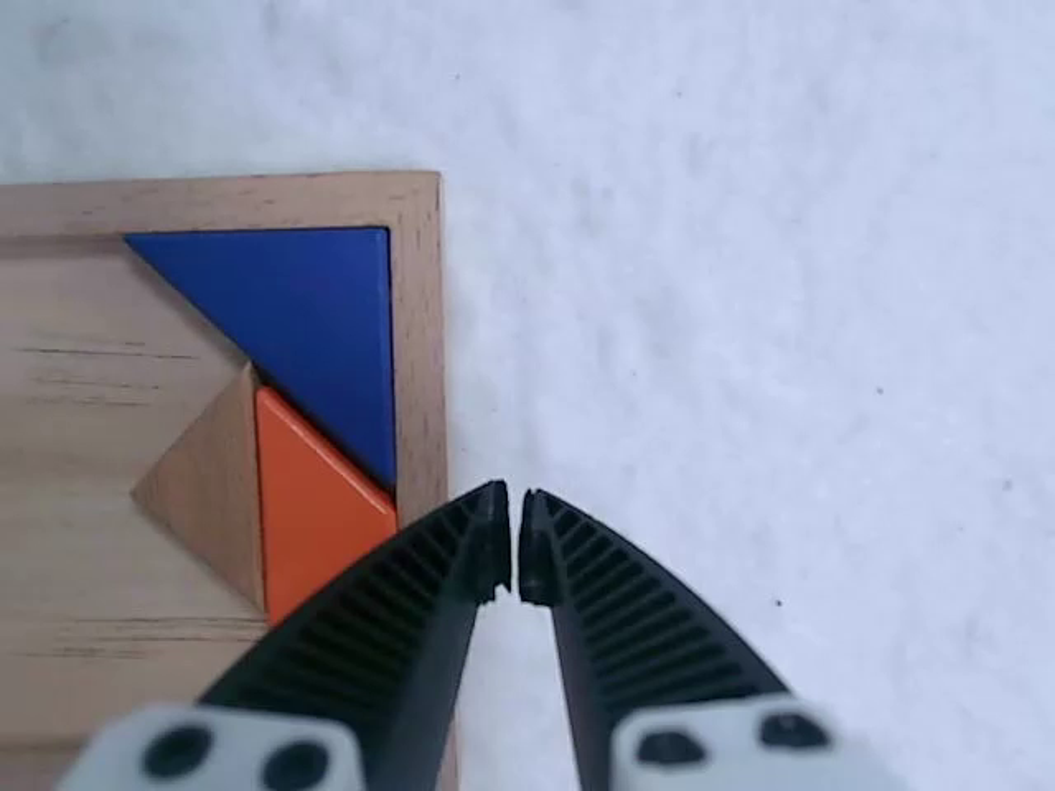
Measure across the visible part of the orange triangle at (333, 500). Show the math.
True size ≈ 2.3 cm
Endpoints: (261, 505), (387, 497)
Size in the image = √((387 − 261)² + (505 − 497)²) = 126 px
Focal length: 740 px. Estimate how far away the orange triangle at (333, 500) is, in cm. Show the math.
Depth = focal length × true size / size in the image = 740 × 2.3 / 126 = 13.5 cm
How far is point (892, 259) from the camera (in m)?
0.146
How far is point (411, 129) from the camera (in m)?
0.143
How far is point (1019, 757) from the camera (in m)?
0.158
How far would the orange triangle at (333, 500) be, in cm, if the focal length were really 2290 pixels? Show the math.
Depth = focal length × true size / size in the image = 2290 × 2.3 / 126 = 41.8 cm
